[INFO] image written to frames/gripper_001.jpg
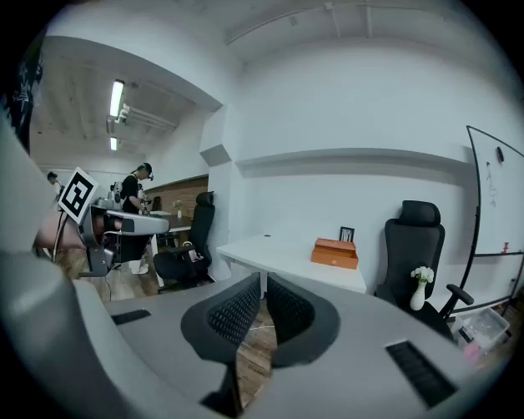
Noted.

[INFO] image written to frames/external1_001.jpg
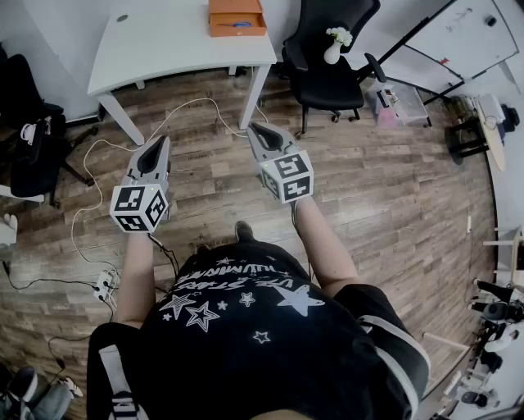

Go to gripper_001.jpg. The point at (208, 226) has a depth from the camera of 60.9 inches.
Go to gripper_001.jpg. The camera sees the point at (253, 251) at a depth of 37.2 inches.
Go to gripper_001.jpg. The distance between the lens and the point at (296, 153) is 50.1 inches.
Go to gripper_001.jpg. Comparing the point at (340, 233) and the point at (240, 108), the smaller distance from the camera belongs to the point at (340, 233).
